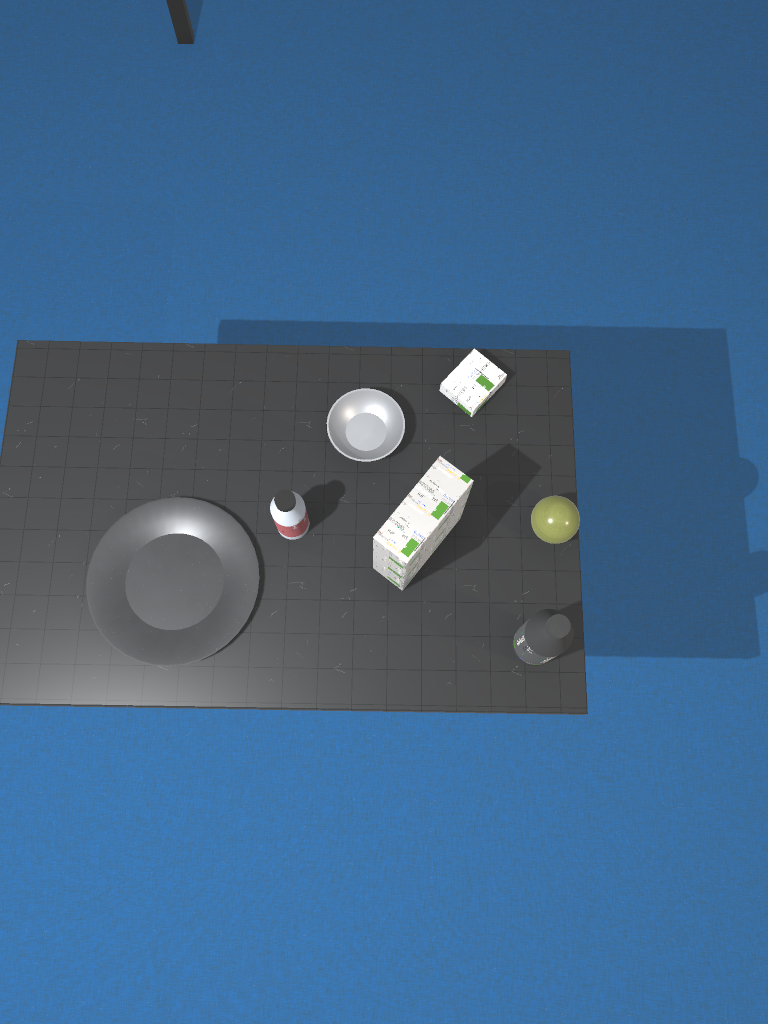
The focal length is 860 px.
How far would I have to move to get from the plate at (172, 581) to pixel (427, 20) in a straight line? Answer: 2.30 m.
What's the distance from my viewpoint to the bottle at (289, 514)? Answer: 1.24 m.
Measured from the camera, is pixel (570, 291) farther than pixel (237, 620)? Answer: Yes.
What is the distance between the camera and pixel (367, 13)? Answer: 2.80 m.
